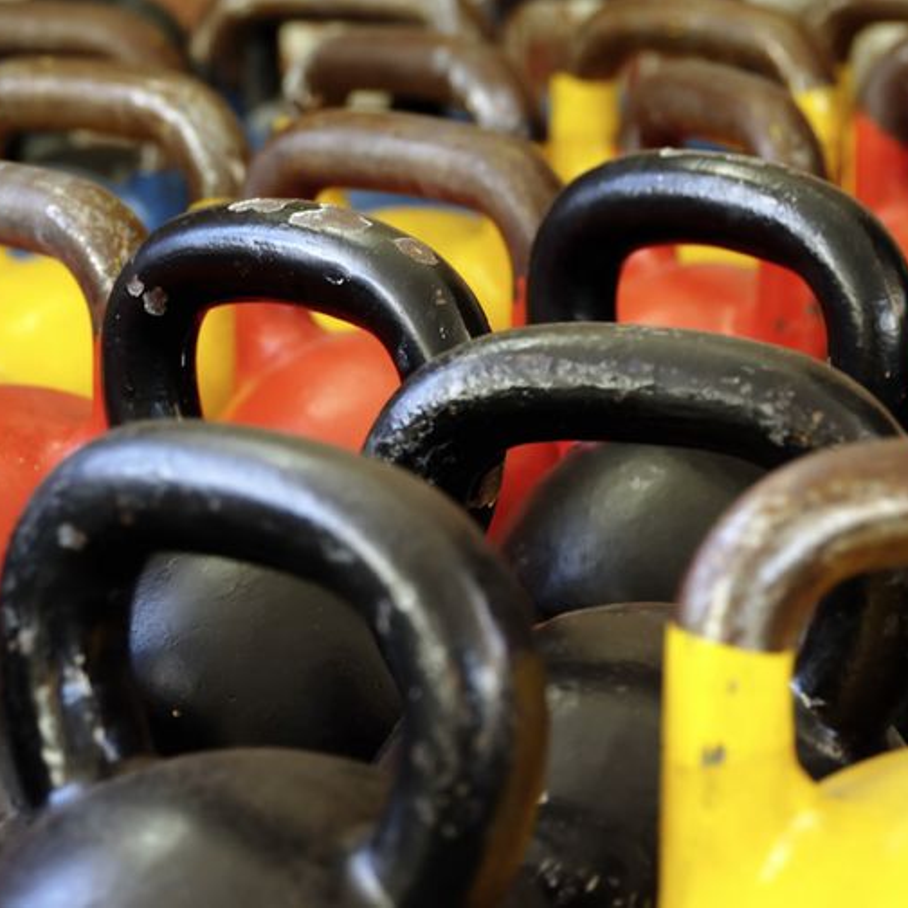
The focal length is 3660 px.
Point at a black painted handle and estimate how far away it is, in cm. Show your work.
Location: (613, 400)
Edge pixels: (381, 413), (867, 393)
Span in pixels = sqrt((867 - 381)^2 + (413 - 393)^2) = 486 px
Real span: about 17.5 cm
Distance from the camera = focal length * real span / span in pixels = 3660 * 17.5 / 486 = 131.8 cm
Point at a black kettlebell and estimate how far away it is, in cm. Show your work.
Location: (251, 599)
Edge pixels: (247, 743), (278, 199)
Span in pixels = sqrt((278 - 247)^2 + (743 - 199)^2) = 545 px
Real span: about 21.4 cm
Distance from the camera = focal length * real span / span in pixels = 3660 * 21.4 / 545 = 143.7 cm
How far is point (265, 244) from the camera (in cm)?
144.4
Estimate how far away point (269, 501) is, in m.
1.18
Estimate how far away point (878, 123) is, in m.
2.34
